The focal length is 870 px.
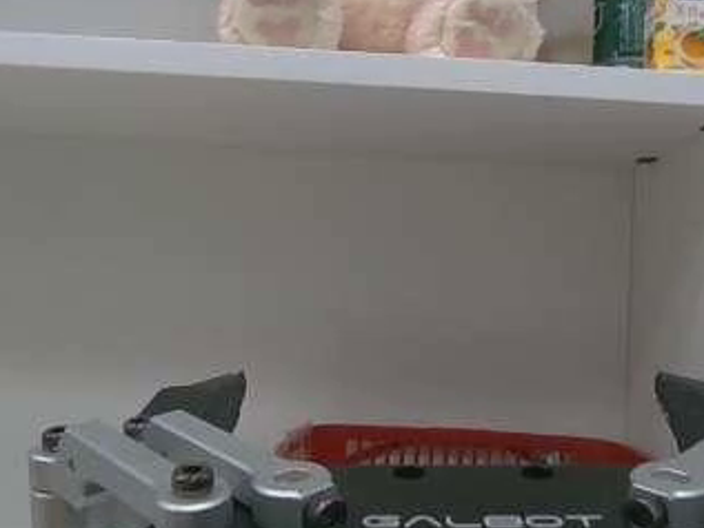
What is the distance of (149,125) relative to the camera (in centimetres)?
61.5

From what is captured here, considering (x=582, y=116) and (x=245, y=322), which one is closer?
(x=582, y=116)

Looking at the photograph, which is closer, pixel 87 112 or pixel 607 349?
pixel 87 112

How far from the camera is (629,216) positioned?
2.239 ft

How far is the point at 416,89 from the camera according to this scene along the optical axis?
0.46 meters

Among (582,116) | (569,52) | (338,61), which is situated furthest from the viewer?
(569,52)

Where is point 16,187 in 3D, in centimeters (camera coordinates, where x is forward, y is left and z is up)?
(70.2, 26.4, 6.2)

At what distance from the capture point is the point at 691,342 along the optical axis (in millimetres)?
537

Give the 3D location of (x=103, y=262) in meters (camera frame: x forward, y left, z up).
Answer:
(0.697, 0.194, 0.002)

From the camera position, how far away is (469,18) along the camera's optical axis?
0.47m

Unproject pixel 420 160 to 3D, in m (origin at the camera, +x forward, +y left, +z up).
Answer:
(0.689, -0.055, 0.083)

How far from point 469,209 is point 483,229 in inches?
0.75

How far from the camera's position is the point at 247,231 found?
0.69 m

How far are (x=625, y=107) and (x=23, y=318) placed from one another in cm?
48.4

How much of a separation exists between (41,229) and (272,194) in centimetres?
18.3

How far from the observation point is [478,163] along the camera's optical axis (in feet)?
2.25

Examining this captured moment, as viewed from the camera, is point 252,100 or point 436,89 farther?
point 252,100

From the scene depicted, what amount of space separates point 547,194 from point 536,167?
0.076ft

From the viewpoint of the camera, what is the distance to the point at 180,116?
1.889 feet

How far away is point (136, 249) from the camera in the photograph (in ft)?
2.29

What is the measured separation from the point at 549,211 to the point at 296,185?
0.663 ft

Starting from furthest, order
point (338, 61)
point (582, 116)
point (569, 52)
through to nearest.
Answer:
1. point (569, 52)
2. point (582, 116)
3. point (338, 61)

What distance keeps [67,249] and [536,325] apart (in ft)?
1.22
